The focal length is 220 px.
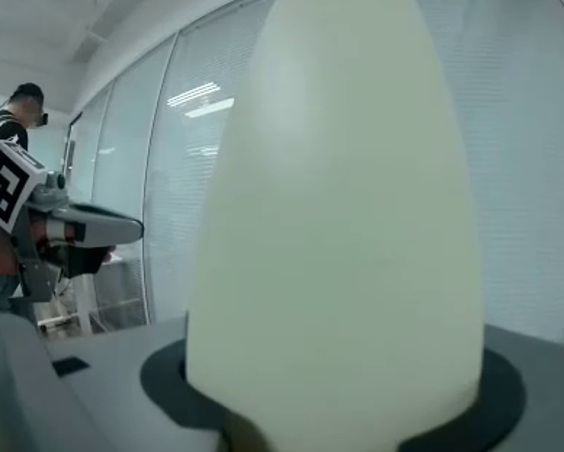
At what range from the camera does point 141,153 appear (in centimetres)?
128.8

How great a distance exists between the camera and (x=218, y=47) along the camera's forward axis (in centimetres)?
99.0

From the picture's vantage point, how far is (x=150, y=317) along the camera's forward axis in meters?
1.226

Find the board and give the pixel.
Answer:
[335, 217]

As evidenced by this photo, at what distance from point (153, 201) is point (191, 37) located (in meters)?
1.069

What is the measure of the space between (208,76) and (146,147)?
0.595 meters

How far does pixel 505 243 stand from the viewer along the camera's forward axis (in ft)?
1.500

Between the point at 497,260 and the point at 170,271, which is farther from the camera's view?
the point at 170,271

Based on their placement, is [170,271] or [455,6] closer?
[455,6]

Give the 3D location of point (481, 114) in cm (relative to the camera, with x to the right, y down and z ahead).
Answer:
(62.4, -34.7, 45.8)

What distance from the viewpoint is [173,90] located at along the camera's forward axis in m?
1.150

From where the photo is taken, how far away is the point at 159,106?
1.214m

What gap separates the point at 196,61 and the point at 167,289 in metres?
1.281

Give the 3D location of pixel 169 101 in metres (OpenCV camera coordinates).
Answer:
(-0.707, -0.718, 1.164)

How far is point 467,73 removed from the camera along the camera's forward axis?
1.509ft

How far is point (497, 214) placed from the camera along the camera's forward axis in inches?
18.29

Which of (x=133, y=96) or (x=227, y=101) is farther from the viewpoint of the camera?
(x=133, y=96)

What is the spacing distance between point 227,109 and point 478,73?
1.047 meters
